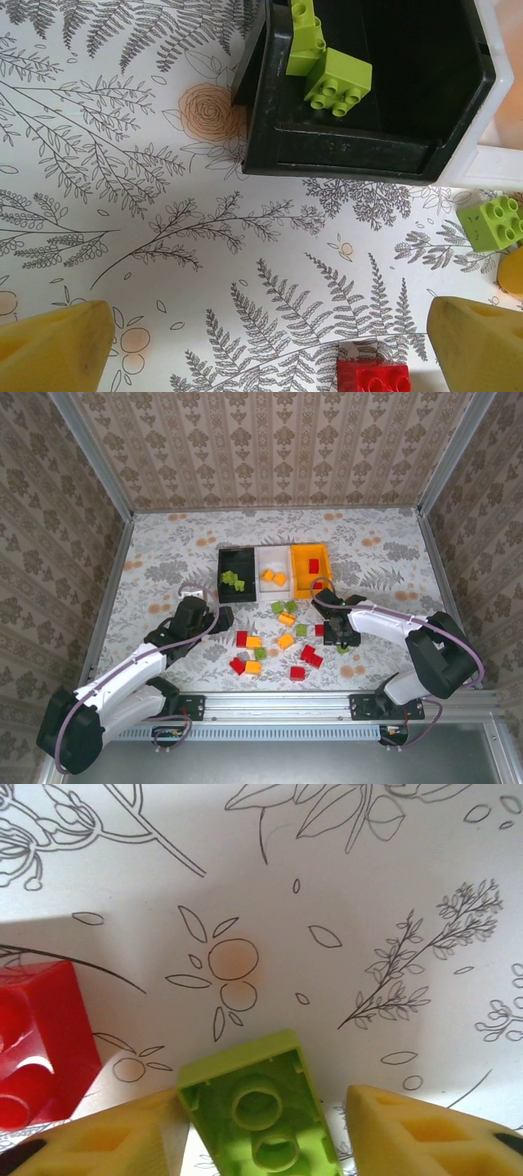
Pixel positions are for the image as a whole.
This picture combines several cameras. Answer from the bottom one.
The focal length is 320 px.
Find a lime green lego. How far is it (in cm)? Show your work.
Position in the image: (245, 1079)
Edge pixels: (202, 1141), (319, 1100)
Apparent size = √((319 - 202)² + (1141 - 1100)²) = 124 px
Real size ≈ 3.3 cm
Distance from the camera = focal length × real size / apparent size = 320 × 3.3 / 124 = 8.5 cm
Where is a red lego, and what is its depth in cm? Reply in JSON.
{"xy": [37, 1045], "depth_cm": 6.7}
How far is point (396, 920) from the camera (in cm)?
8.3
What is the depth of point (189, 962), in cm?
8.1
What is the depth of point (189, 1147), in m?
0.099
